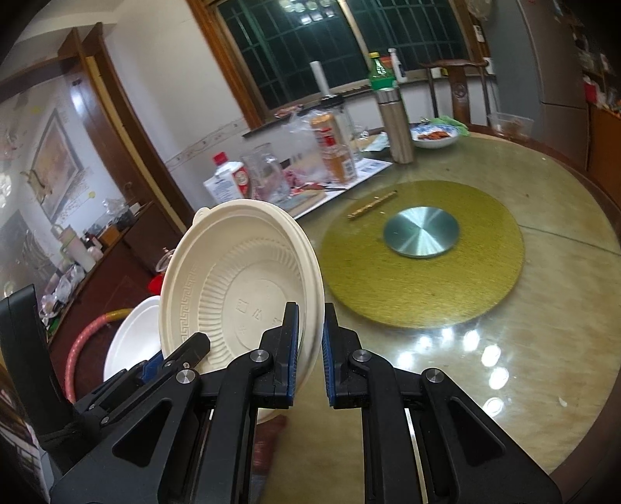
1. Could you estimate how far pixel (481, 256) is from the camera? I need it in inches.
About 10.2 inches
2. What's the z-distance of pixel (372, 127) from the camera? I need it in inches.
About 56.7 inches
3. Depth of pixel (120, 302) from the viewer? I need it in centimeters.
About 91.9 centimeters
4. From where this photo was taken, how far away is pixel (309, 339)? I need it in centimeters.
About 10.5 centimeters
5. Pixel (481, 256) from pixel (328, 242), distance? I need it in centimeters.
About 24.7 centimeters
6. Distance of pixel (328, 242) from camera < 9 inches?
No
